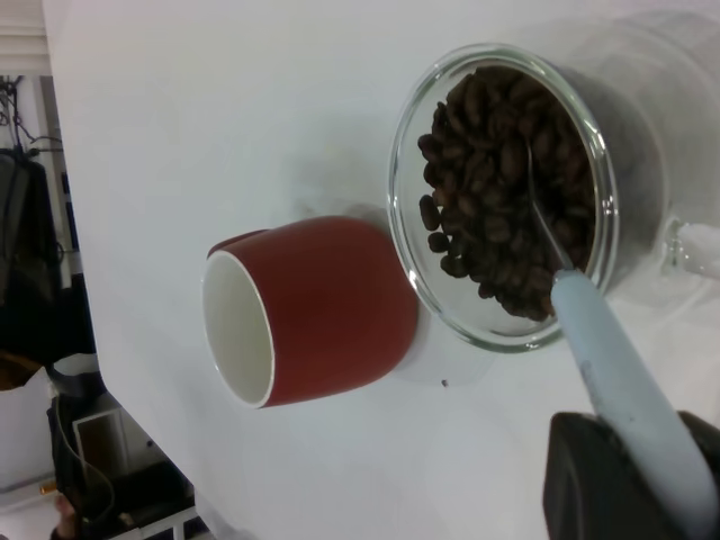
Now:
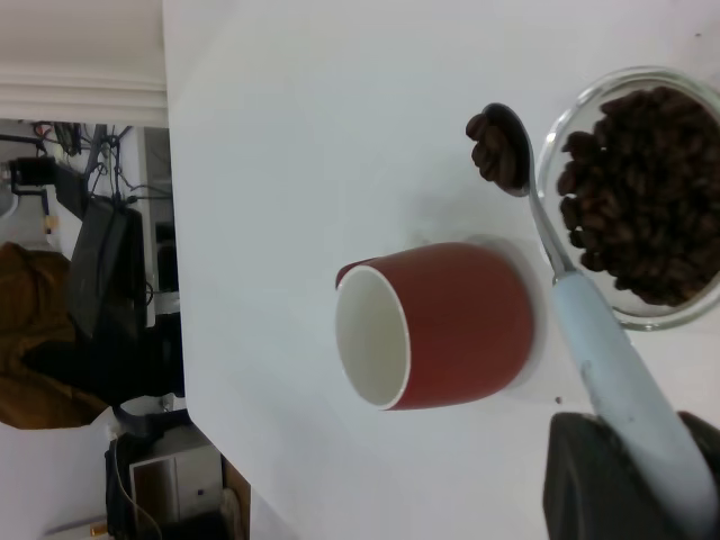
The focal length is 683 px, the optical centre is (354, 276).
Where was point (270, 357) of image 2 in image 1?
[173, 330]
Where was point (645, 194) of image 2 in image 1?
[500, 190]
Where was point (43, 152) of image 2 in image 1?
out of view
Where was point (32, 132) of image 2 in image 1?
out of view
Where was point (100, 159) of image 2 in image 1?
[0, 108]
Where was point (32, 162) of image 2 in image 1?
out of view
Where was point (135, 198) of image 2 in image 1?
[37, 151]
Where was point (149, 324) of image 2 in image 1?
[64, 285]
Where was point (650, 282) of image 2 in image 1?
[514, 291]
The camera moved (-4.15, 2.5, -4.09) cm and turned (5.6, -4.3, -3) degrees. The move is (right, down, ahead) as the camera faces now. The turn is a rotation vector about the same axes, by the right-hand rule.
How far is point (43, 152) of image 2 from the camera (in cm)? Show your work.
Same point in image 1: out of view, so can't triangulate
Depth ≈ 234.6 cm
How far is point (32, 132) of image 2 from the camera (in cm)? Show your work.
Same point in image 1: out of view, so can't triangulate
Depth ≈ 234.7 cm
